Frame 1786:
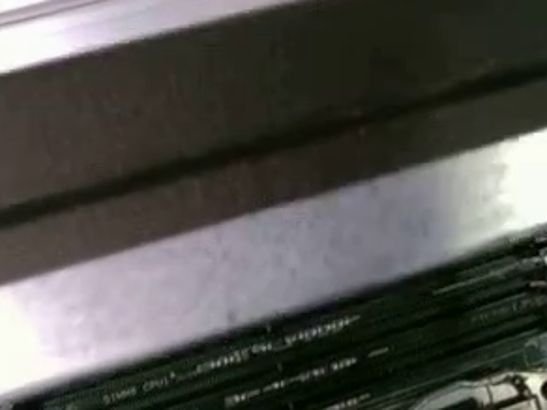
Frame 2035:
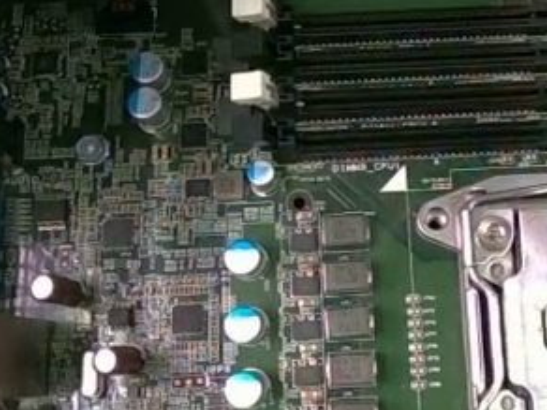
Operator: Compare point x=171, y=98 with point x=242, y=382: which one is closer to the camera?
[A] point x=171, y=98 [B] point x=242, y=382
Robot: B
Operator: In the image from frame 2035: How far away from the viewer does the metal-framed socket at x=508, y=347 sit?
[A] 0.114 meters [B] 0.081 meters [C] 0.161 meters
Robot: C
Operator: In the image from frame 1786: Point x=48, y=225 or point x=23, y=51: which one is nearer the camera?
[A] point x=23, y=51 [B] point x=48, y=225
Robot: B
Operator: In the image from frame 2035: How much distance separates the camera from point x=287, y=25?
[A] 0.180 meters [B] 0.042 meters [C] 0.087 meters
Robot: A
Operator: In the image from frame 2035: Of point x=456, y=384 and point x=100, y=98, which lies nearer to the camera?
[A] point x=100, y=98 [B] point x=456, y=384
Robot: B
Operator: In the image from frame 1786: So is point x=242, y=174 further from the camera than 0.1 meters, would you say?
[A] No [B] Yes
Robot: A
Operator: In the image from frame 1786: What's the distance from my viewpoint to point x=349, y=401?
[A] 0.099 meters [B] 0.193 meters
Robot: B
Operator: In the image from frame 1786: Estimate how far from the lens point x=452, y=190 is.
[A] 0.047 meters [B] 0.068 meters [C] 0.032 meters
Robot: A
